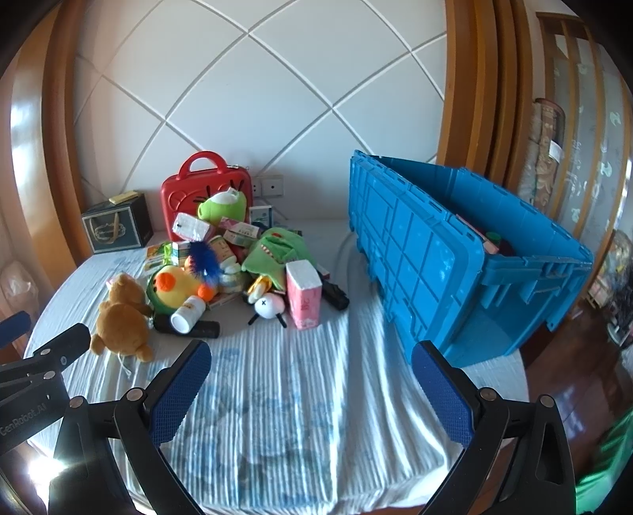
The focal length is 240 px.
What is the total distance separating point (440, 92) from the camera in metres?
0.674

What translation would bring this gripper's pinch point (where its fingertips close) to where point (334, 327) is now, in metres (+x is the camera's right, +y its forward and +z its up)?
(0.044, 0.376, -0.088)

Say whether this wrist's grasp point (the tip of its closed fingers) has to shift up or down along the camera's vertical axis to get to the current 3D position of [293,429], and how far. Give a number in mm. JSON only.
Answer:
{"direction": "down", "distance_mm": 216}

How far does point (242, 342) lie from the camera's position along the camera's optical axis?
45.9 cm

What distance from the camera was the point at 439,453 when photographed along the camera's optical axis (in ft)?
0.863

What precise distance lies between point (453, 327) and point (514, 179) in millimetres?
995

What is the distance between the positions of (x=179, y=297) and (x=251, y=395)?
25.4 centimetres

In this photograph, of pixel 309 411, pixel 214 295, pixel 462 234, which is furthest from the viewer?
pixel 214 295

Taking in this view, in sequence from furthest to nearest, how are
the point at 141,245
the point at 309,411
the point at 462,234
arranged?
the point at 141,245 → the point at 309,411 → the point at 462,234

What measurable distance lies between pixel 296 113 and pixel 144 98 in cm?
57.7

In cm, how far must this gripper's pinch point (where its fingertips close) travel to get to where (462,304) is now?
18.9

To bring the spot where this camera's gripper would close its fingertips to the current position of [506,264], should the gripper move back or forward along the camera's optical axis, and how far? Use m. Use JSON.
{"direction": "forward", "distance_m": 0.066}

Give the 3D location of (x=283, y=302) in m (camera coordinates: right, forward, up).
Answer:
(-0.062, 0.501, -0.071)

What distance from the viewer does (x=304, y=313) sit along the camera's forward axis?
467 millimetres

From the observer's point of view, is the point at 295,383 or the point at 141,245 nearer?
the point at 295,383

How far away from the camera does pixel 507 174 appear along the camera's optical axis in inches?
29.62

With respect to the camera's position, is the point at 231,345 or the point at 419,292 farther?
the point at 231,345

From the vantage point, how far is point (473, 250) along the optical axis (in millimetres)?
209

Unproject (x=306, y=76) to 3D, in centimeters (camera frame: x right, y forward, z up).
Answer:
(-2.2, 63.0, 63.9)

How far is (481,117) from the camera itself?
0.604 metres

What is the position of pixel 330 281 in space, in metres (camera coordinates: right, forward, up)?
(0.044, 0.625, -0.034)

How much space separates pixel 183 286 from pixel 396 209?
0.443 m

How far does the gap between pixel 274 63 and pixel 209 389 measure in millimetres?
916

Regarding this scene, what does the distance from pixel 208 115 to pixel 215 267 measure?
1.883ft

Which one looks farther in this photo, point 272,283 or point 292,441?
point 272,283

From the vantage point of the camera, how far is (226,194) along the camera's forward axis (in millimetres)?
580

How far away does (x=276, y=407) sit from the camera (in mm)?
353
